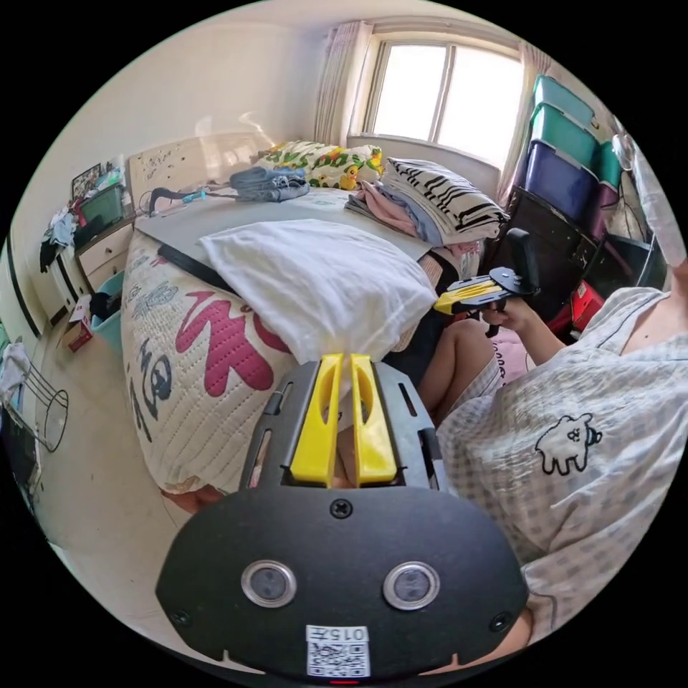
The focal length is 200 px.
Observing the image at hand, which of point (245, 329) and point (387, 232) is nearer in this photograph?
point (245, 329)

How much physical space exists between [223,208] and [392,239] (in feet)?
2.133

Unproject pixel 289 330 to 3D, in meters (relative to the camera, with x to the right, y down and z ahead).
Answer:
(-0.049, -0.018, 0.171)

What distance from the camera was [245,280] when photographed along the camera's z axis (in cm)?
20.2

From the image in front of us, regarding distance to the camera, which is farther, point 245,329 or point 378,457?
point 245,329

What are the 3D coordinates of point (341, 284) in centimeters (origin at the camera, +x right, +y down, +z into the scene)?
(-0.5, -6.9, 20.2)

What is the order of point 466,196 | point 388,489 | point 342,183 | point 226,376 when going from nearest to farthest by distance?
point 388,489 → point 226,376 → point 466,196 → point 342,183

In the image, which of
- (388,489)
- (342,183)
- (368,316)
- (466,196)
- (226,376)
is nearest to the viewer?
(388,489)

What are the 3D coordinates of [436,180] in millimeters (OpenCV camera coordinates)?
(257, -483, 413)

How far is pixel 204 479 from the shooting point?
0.468 feet

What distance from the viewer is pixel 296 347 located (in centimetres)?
16.4

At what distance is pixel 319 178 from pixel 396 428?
1.578m

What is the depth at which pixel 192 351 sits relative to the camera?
0.151m

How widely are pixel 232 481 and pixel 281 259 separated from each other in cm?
23.8

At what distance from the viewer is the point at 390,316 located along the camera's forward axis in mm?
206

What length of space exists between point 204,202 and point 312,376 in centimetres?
130.5

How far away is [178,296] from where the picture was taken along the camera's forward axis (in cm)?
20.0

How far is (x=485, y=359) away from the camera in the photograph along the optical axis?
0.469m

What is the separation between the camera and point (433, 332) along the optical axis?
0.283 m

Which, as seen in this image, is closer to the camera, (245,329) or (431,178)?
(245,329)

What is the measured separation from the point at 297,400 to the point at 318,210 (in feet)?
2.223

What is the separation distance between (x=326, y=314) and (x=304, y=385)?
0.099 metres

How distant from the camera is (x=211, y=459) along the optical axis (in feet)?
0.455
